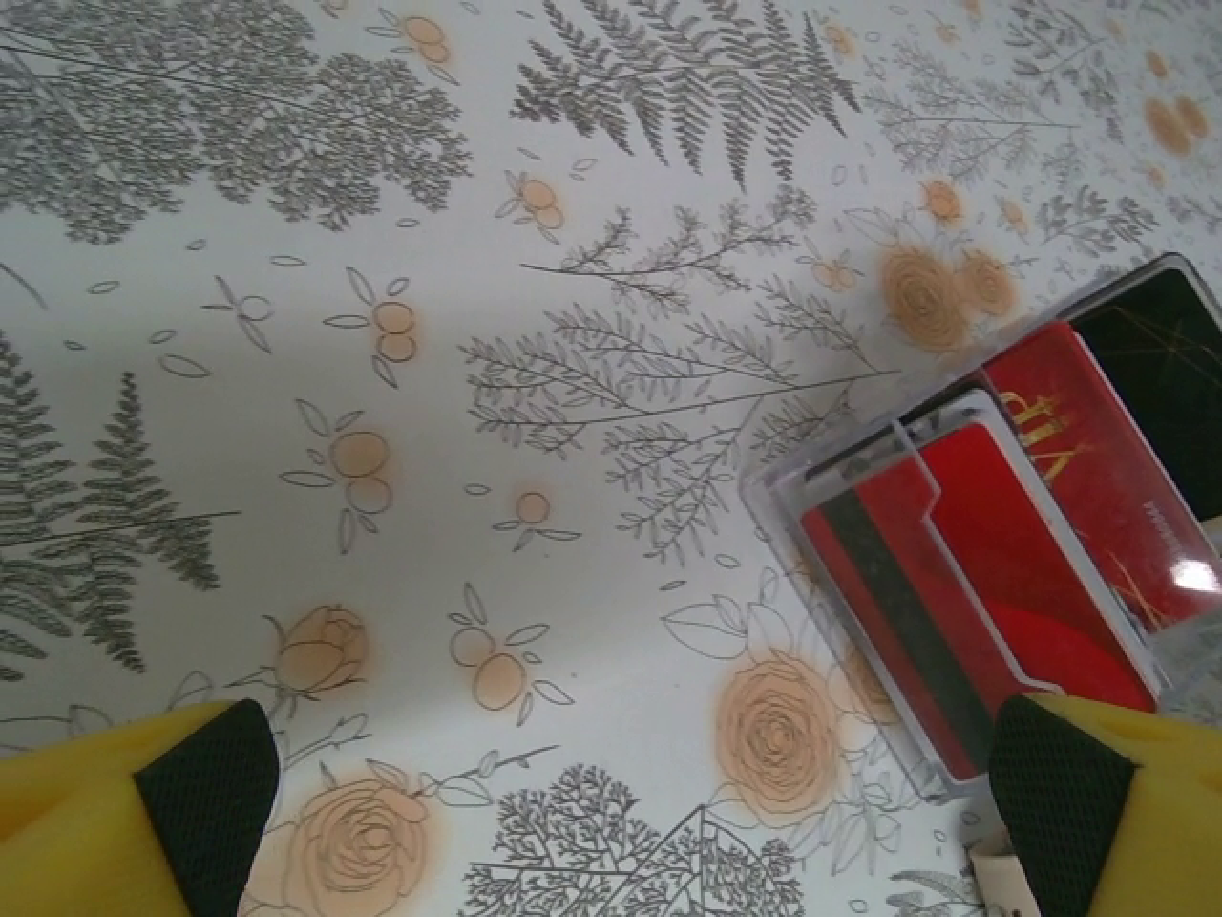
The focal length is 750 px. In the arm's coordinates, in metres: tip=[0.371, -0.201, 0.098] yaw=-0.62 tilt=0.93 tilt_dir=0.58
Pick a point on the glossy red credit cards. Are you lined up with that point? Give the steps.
Glossy red credit cards: pixel (974, 574)
Spot straight below the gripper: (467, 747)
Gap right in the image ≈ 0.119 m
Gap up in the image ≈ 0.040 m
Image right, in the arm's axes = (cos(yaw), sin(yaw)) = (cos(-0.62), sin(-0.62)) = (0.814, -0.581)
Image up, in the arm's axes = (-sin(yaw), cos(yaw)) = (0.581, 0.814)
Move = gap right × image right + gap up × image up = 0.119 × (0.814, -0.581) + 0.040 × (0.581, 0.814) = (0.120, -0.037) m
New position = tip + move = (0.371, -0.201) + (0.120, -0.037) = (0.491, -0.238) m
Distance to move = √(0.120² + (-0.037)²) = 0.126 m
Lined up (within 0.02 m)? 0.126 ≥ 0.02, so no
